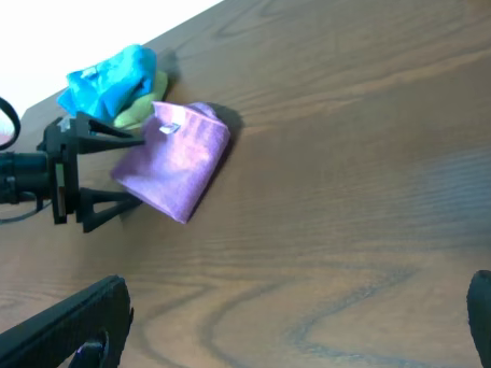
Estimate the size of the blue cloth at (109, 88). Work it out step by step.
Actual size ≈ 16.1 cm
Opposite edges: (66, 108), (155, 68)
Size in the image = sqrt((155 - 66)^2 + (108 - 68)^2) = 98 px
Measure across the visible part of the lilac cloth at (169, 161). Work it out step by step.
Actual size ≈ 14.1 cm
Opposite edges: (146, 201), (204, 103)
Size in the image = sqrt((204 - 146)^2 + (201 - 103)^2) = 114 px
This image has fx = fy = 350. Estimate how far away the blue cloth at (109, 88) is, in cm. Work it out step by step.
Depth = focal length * actual size / size in the image = 350 * 16.1 / 98 = 57.5 cm
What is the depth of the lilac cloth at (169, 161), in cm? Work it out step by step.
Depth = focal length * actual size / size in the image = 350 * 14.1 / 114 = 43.3 cm
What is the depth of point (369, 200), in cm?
30.1
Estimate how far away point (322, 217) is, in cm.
31.7
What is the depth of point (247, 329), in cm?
30.2
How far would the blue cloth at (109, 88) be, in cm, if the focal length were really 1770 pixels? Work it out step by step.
Depth = focal length * actual size / size in the image = 1770 * 16.1 / 98 = 290.8 cm
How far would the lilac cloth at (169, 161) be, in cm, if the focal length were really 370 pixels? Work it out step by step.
Depth = focal length * actual size / size in the image = 370 * 14.1 / 114 = 45.8 cm
